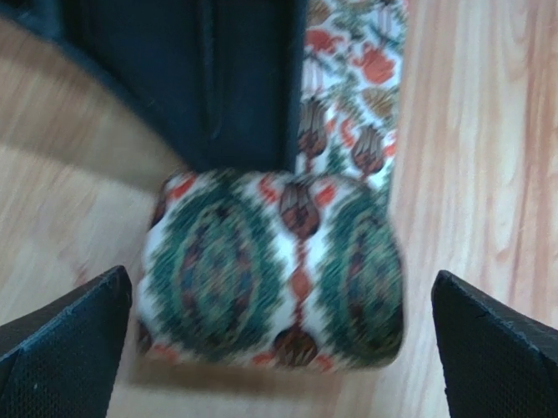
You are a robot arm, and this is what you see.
(1) Quick sanity check: is the small roll at [272, 284] closer than 2 centimeters to the end effector tips?
Solution: no
